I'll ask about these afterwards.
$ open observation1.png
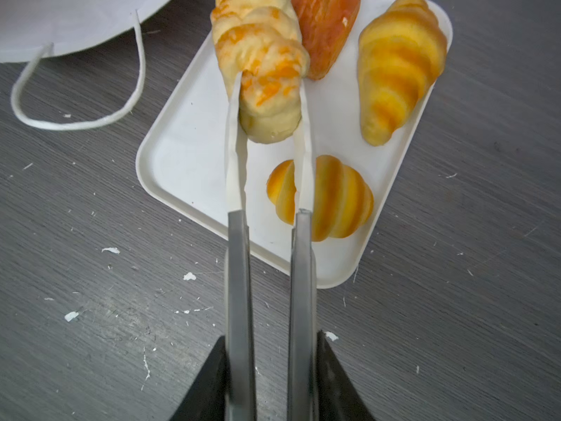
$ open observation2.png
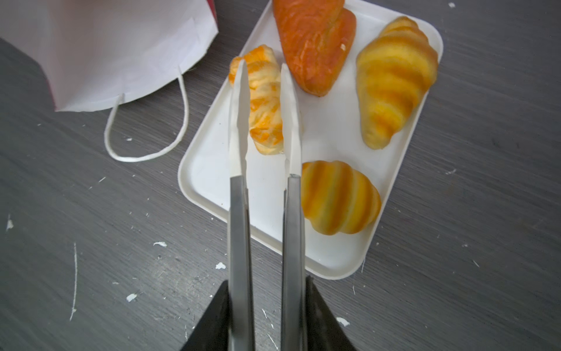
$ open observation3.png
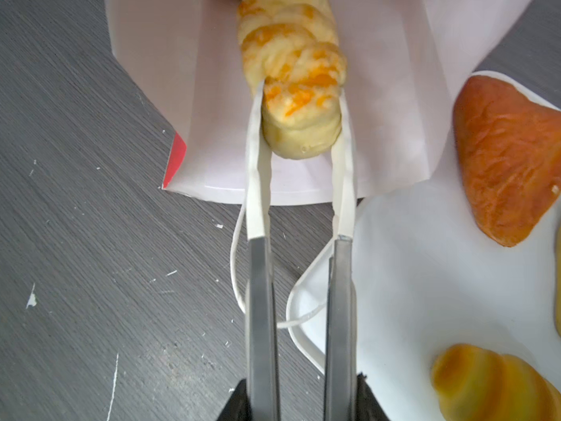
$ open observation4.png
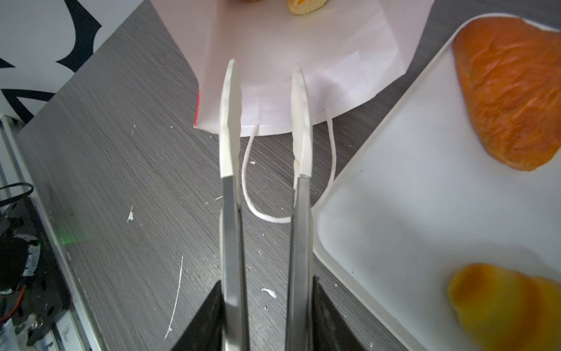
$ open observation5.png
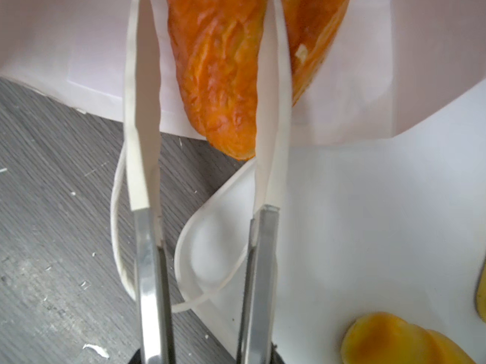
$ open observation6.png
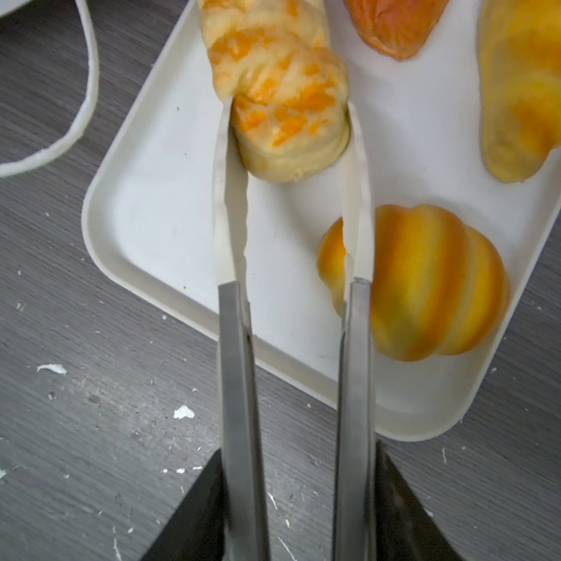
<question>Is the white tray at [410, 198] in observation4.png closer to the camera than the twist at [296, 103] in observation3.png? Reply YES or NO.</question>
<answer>NO</answer>
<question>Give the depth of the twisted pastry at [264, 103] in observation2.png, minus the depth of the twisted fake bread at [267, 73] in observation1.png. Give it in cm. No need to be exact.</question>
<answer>7 centimeters</answer>
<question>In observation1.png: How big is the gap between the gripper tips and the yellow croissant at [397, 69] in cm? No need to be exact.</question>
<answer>around 23 centimeters</answer>
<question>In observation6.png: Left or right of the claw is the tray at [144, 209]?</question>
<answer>left</answer>
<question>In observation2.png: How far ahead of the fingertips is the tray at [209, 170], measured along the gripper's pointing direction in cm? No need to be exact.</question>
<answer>around 16 centimeters</answer>
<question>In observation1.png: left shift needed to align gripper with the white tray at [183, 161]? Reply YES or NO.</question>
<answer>YES</answer>
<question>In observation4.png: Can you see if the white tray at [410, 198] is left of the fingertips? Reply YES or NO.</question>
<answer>NO</answer>
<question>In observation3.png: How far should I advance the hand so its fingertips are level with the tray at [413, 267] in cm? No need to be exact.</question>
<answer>around 13 centimeters</answer>
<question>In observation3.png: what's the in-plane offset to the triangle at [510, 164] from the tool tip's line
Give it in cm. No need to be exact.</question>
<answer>16 centimeters right and 4 centimeters up</answer>
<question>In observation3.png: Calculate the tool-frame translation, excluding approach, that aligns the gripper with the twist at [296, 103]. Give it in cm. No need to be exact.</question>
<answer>0 centimeters left and 8 centimeters up</answer>
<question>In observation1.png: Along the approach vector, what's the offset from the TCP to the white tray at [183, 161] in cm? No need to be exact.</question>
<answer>around 16 centimeters</answer>
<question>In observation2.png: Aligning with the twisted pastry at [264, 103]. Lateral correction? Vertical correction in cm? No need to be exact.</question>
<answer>0 centimeters left and 6 centimeters up</answer>
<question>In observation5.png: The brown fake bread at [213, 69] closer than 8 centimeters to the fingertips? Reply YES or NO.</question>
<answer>NO</answer>
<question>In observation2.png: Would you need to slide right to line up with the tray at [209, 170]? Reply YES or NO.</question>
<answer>NO</answer>
